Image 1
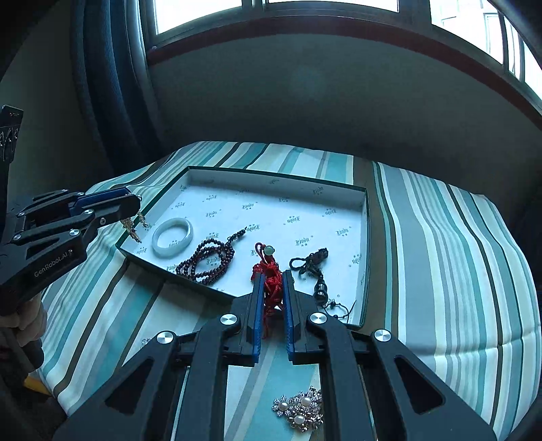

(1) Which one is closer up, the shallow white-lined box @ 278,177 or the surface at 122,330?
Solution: the surface at 122,330
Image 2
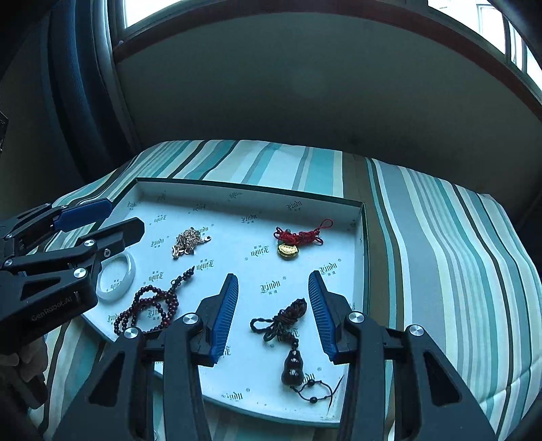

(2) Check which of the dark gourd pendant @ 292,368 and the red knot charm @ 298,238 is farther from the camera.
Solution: the red knot charm
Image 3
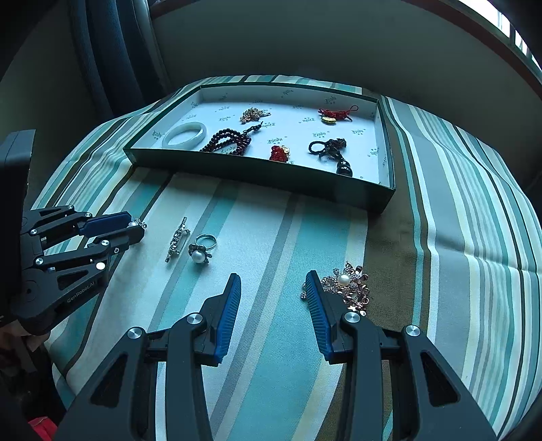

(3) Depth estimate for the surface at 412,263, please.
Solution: 5.9 inches
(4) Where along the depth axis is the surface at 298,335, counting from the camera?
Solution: 5.1 inches
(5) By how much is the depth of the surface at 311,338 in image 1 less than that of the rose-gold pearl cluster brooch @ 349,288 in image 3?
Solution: 2.5 inches
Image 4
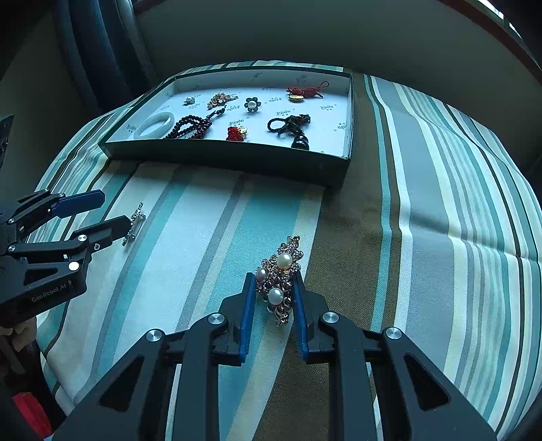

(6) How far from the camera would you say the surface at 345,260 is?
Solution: 5.4 inches
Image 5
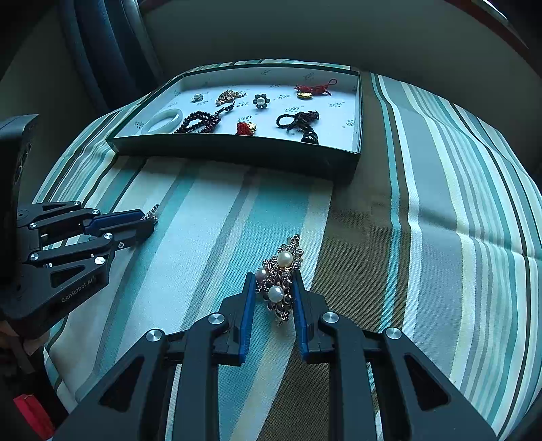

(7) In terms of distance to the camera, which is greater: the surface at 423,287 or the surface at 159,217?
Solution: the surface at 159,217
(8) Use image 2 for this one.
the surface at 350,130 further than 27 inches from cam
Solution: no
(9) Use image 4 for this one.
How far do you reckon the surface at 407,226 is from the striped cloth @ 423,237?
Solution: 0.7 inches
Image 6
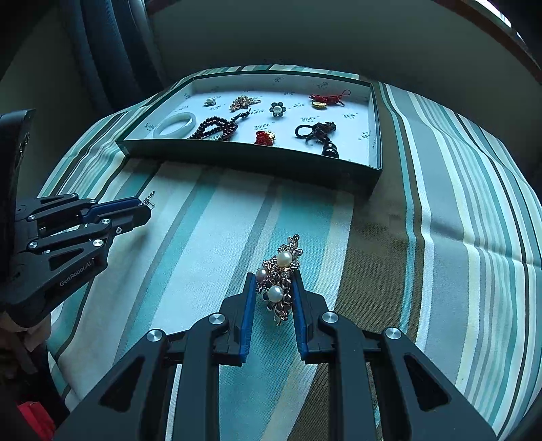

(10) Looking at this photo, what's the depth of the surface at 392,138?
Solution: 8.4 inches
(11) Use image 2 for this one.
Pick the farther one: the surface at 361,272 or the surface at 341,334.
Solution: the surface at 361,272
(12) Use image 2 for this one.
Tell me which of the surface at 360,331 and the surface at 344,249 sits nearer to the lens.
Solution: the surface at 360,331
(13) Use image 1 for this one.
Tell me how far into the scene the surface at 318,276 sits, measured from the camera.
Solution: 9.2 inches
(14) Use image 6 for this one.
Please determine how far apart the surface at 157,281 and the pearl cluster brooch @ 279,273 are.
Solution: 4.1 inches
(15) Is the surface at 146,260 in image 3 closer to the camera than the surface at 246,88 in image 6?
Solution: yes
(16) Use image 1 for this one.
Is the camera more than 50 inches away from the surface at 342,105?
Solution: no
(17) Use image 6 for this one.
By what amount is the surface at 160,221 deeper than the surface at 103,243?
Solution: 3.2 inches
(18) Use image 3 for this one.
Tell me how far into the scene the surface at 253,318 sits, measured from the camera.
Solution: 5.4 inches
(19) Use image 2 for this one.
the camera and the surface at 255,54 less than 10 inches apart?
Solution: no
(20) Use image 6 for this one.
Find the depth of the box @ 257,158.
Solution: 6.9 inches
